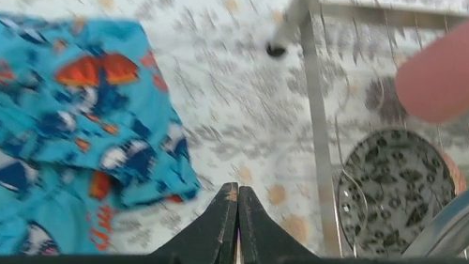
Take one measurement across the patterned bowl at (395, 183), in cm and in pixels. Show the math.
Physical size ~ 11.4 cm
Edges: (345, 235), (431, 143)
Apparent size = sqrt((431 - 345)**2 + (235 - 143)**2) = 126 px
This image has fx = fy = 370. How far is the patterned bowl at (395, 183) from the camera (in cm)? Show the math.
Distance from the camera = focal length * physical size / apparent size = 370 * 11.4 / 126 = 33.5 cm
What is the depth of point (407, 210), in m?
0.338
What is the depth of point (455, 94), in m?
0.329
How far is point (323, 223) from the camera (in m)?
0.374
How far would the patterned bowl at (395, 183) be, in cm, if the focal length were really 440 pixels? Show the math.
Distance from the camera = focal length * physical size / apparent size = 440 * 11.4 / 126 = 39.8 cm
